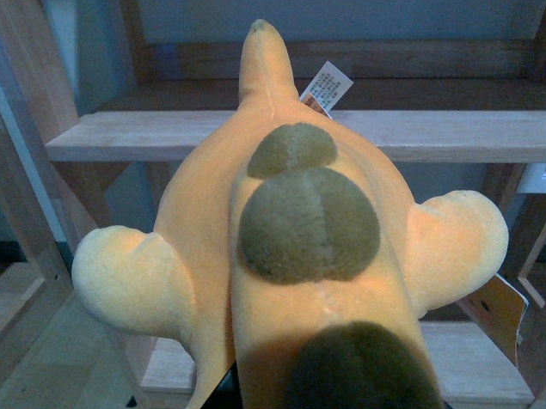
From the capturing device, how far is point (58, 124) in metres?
0.33

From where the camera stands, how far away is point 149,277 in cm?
13.0

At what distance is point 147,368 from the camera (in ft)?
1.80

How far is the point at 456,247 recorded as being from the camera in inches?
5.57

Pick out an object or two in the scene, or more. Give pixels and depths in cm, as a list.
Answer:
- wooden shelf board [480, 137]: 31.3 cm
- plush toy [291, 283]: 6.4 cm

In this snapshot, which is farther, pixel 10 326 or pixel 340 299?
pixel 10 326

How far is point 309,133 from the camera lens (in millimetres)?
75

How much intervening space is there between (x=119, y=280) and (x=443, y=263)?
5.09 inches

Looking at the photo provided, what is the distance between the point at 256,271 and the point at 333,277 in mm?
15

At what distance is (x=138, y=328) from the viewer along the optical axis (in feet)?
0.44

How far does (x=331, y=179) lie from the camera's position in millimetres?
67

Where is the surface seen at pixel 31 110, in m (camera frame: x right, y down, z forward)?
(-0.212, -0.083, 0.299)

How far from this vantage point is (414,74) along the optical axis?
0.52 metres

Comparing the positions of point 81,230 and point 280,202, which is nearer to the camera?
point 280,202

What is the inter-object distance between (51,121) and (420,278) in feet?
1.13

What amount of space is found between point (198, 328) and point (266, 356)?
67mm

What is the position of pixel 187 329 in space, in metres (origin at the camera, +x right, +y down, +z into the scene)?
(-0.032, 0.047, 0.126)

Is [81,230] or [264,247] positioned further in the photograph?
[81,230]
